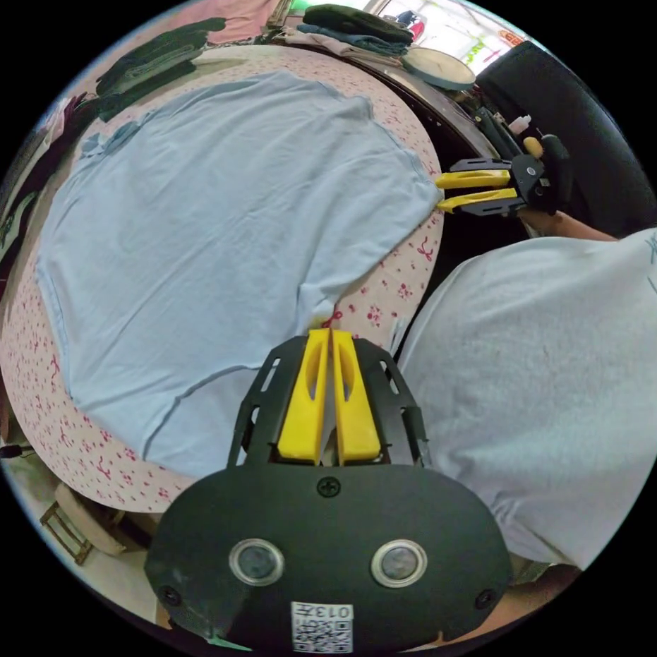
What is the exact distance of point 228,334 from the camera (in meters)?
0.16

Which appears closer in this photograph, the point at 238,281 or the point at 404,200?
the point at 238,281

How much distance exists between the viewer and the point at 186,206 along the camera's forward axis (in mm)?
156

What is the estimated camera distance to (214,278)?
164 mm

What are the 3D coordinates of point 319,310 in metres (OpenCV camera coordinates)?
(-0.008, -0.017, 0.177)

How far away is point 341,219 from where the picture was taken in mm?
200

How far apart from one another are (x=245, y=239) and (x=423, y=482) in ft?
0.70

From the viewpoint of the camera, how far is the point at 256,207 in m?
0.18

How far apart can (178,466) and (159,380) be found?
0.09 meters

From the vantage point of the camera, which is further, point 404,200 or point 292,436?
point 404,200

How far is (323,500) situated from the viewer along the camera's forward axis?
41 millimetres

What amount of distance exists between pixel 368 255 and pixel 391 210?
0.08 meters

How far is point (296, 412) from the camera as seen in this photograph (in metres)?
0.07

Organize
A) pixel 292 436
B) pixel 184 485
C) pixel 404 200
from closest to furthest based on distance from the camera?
pixel 292 436 < pixel 184 485 < pixel 404 200

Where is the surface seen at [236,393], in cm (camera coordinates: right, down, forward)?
(-8.3, 5.8, 16.3)

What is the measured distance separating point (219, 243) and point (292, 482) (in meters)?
0.20

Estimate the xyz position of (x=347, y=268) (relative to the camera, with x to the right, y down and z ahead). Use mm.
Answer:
(19, -61, 196)

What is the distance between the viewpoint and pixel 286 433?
0.213ft

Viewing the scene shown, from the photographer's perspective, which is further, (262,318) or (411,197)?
(411,197)

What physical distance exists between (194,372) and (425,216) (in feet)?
1.12

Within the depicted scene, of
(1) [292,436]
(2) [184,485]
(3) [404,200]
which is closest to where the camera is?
(1) [292,436]

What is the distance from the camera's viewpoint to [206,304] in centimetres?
16.1

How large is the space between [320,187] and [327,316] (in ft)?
0.50
